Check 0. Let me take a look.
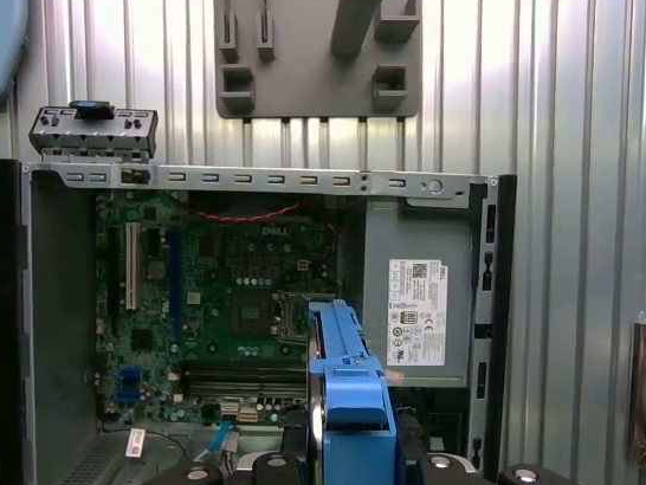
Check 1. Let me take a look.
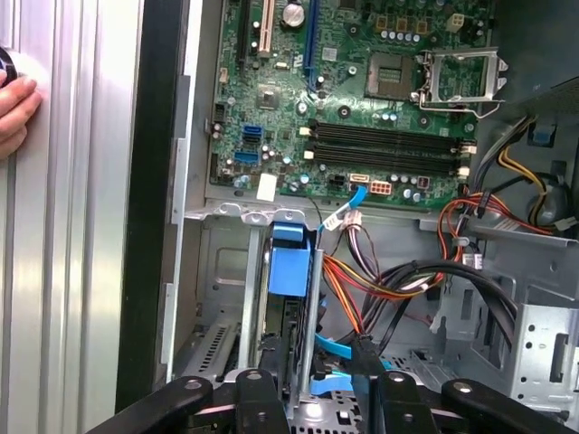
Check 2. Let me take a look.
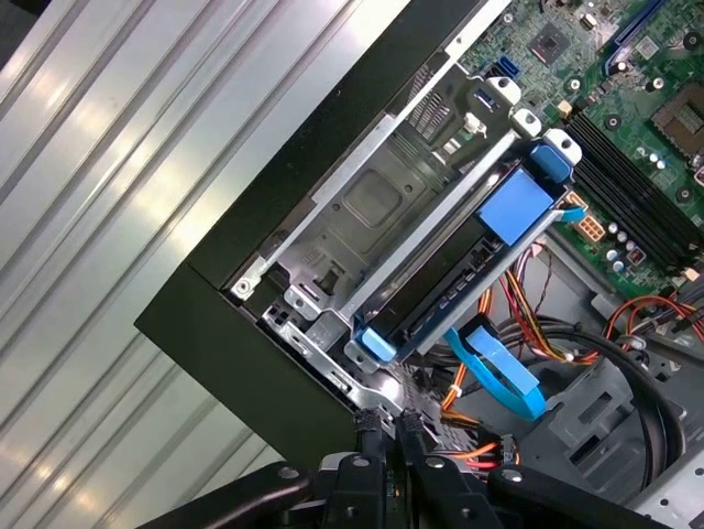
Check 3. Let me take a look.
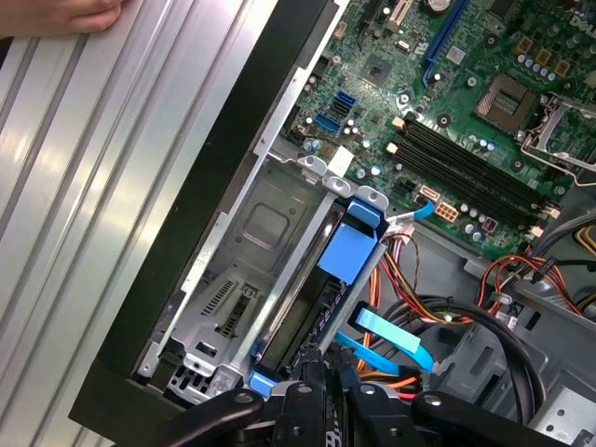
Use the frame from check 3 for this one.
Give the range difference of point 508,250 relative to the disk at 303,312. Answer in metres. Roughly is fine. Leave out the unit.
0.13
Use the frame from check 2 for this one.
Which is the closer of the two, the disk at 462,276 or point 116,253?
disk at 462,276
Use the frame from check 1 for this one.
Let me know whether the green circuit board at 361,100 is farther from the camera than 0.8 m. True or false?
false
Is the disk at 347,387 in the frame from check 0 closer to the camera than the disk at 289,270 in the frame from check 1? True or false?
true
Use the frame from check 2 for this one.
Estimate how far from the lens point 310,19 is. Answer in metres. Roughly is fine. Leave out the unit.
0.33
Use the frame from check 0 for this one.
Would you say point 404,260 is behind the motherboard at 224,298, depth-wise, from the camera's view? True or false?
false
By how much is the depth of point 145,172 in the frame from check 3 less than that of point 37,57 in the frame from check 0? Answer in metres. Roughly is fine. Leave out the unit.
0.12
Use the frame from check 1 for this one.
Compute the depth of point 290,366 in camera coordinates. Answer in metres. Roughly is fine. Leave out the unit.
0.21
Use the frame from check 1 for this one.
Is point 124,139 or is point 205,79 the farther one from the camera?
point 124,139
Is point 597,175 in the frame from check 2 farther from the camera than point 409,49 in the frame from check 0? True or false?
false
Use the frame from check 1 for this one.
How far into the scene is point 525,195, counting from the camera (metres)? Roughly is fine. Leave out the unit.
0.35
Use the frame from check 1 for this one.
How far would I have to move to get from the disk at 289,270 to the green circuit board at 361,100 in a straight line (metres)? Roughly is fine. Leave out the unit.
0.21
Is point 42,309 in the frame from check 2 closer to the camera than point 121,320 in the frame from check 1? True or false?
false
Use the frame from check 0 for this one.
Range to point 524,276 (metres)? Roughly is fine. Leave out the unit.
0.50
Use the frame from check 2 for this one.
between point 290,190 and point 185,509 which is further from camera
point 290,190
